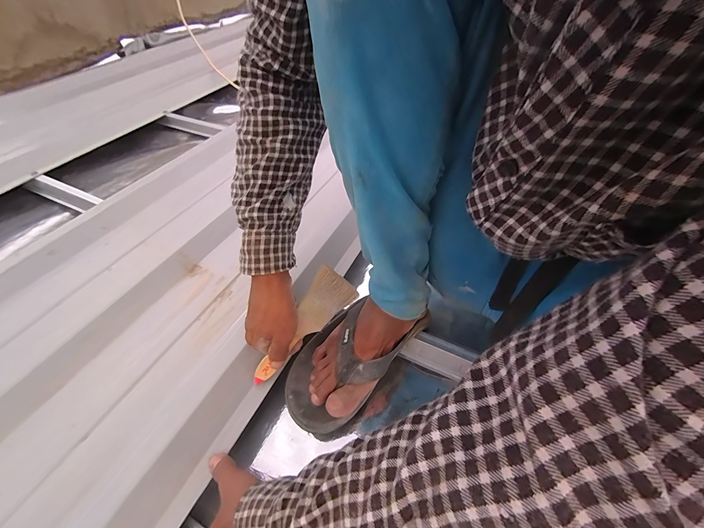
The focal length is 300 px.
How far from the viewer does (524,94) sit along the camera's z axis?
15.2 centimetres

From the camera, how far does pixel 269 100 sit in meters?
0.300

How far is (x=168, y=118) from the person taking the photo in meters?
0.962

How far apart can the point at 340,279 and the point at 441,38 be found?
24.7 centimetres

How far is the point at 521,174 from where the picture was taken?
0.175 meters

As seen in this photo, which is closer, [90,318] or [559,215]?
[559,215]

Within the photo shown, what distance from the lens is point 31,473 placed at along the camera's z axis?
326mm

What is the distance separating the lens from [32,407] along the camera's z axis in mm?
371

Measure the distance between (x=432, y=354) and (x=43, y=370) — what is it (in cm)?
51.9

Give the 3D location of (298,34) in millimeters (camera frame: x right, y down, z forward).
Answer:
(-46, -195, 254)

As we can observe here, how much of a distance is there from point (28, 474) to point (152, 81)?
120.6cm

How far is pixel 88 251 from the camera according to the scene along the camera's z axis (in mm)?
543

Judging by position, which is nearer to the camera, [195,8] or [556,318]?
[556,318]

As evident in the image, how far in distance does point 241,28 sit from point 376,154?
1.791 metres

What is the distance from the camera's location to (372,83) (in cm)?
20.0

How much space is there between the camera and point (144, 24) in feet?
3.970

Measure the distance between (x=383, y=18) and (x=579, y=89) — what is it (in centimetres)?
11.4

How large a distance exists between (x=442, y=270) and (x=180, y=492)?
1.272 feet

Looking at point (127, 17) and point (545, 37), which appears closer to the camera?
point (545, 37)

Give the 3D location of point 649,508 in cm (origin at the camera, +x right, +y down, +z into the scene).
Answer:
(9.3, 7.6, 9.3)

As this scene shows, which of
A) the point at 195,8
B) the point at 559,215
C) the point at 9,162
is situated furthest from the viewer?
the point at 195,8

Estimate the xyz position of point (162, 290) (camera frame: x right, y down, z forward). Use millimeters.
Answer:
(-308, 43, 485)

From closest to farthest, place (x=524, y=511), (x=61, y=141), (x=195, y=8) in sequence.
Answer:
(x=524, y=511)
(x=61, y=141)
(x=195, y=8)
